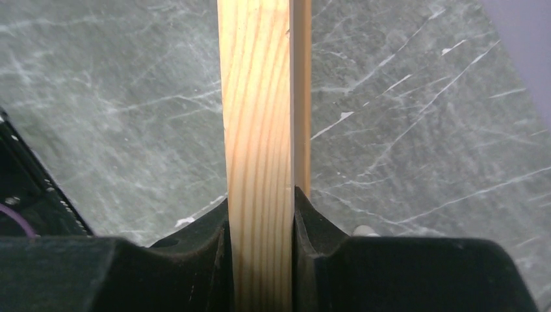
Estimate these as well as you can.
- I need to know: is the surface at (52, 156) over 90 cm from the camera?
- no
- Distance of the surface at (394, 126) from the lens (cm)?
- 45.1 cm.
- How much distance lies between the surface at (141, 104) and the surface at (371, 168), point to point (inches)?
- 14.4 in or so.
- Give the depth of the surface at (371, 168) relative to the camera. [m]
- Approximately 0.453 m.
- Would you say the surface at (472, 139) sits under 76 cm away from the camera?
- yes
